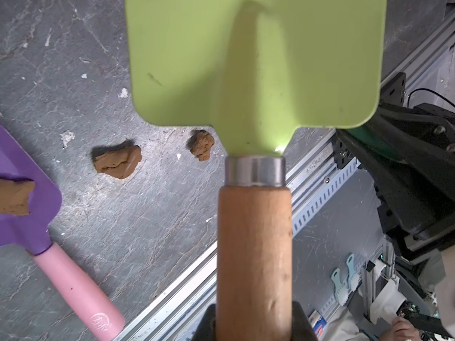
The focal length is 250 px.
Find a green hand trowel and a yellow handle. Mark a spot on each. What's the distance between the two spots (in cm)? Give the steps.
Green hand trowel: at (255, 41), depth: about 6.2 cm
Yellow handle: at (253, 325), depth: about 5.5 cm
Offset in the image plane: about 6.1 cm
Depth offset = 6.2 - 5.5 = 0.7 cm
Distance = sqrt(offset in the image plane^2 + depth offset^2) = sqrt(6.1^2 + 0.7^2) = 6.1 cm
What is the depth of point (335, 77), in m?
0.063
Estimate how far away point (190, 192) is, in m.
0.273
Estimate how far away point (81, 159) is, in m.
0.199
